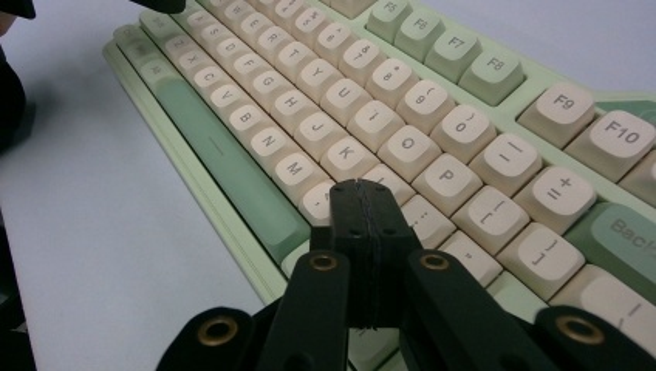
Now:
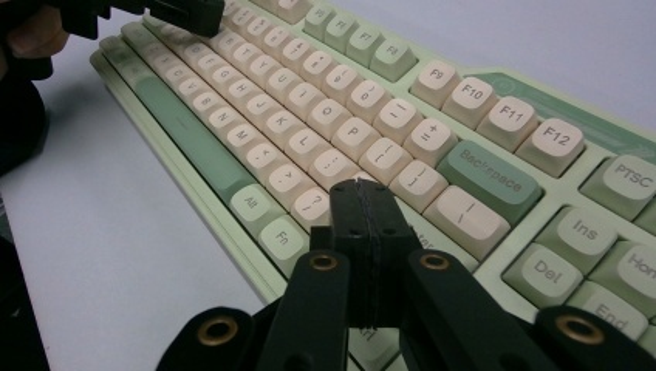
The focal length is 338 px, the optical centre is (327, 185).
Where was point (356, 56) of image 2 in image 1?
[439, 67]
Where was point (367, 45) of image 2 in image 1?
[459, 54]
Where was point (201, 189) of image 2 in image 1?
[243, 237]
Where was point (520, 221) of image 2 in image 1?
out of view
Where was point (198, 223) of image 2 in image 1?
[234, 270]
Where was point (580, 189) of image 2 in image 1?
out of view
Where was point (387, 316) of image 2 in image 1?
on the gripper
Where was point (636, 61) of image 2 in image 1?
out of view
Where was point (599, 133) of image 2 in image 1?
out of view
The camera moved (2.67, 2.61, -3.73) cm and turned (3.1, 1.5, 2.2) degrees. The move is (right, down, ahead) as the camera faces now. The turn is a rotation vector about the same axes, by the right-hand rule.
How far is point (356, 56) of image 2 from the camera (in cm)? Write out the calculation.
Match in image 1: (439, 67)
Lens distortion: small
Corrected for the turn = (439, 67) rotated by (-3.1, -1.5, -2.2) degrees = (423, 84)
Shift in x = 423 - 356 = 67 px
Pixels from centre = 423 - 327 = 96 px
Depth = (focal length × move right - pixels from centre × move ahead) / shift = (338 × 2.67 - 96 × (-3.73)) / 67 = (902.46 - (-358.08)) / 67 = 1260.54 / 67 = 18.8 cm
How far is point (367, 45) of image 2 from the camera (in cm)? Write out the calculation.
Match in image 1: (459, 54)
Lens distortion: small
Corrected for the turn = (459, 54) rotated by (-3.1, -1.5, -2.2) degrees = (442, 71)
Shift in x = 442 - 367 = 75 px
Pixels from centre = 442 - 327 = 115 px
Depth = (focal length × move right - pixels from centre × move ahead) / shift = (338 × 2.67 - 115 × (-3.73)) / 75 = (902.46 - (-428.95)) / 75 = 1331.41 / 75 = 17.8 cm
